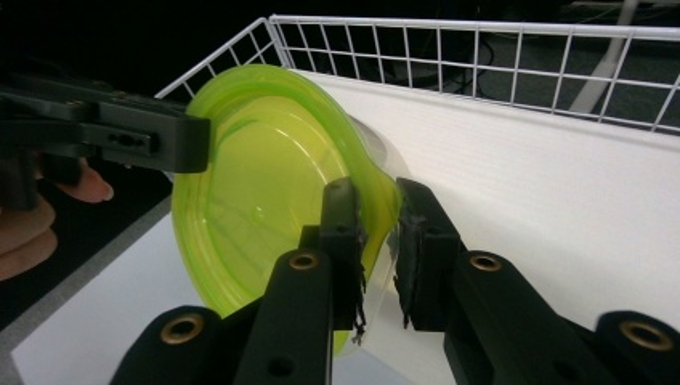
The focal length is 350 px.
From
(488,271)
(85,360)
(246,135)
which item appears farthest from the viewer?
(85,360)

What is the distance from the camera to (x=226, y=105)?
15.7 cm

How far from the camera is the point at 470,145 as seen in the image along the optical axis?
0.719 feet

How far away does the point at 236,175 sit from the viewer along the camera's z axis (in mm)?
167

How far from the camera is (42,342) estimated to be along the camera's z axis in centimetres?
45.0

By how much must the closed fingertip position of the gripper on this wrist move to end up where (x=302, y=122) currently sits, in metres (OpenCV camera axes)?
(-0.024, -0.035, 0.031)

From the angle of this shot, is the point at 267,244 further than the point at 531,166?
No

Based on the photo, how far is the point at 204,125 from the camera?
0.143 metres

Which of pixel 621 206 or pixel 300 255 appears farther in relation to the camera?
pixel 621 206

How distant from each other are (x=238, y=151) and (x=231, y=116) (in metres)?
0.016

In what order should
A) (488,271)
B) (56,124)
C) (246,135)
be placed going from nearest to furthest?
(488,271), (56,124), (246,135)

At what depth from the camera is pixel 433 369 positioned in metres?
0.306

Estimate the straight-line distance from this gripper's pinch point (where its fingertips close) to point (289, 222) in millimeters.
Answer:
59

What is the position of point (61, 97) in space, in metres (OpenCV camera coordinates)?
(-0.114, -0.039, 0.142)

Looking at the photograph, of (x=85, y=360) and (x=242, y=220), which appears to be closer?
(x=242, y=220)

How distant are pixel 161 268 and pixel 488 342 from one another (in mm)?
513

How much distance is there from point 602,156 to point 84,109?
0.809 feet

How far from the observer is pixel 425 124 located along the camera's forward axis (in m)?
0.242

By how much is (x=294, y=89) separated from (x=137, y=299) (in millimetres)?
445

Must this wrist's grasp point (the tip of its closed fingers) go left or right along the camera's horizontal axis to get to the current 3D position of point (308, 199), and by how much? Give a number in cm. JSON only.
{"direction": "left", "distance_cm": 2.2}

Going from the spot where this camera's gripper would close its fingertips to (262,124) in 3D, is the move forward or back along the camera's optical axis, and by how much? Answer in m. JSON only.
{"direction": "forward", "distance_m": 0.044}

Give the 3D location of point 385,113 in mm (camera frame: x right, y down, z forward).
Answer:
(35, -59, 261)

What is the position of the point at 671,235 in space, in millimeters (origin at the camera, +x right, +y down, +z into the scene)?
(148, 19, 155)

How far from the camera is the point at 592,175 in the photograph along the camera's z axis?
18.3 cm

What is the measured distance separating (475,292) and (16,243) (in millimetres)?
224

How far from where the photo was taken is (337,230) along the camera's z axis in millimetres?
81

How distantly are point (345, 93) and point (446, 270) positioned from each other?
0.236 m
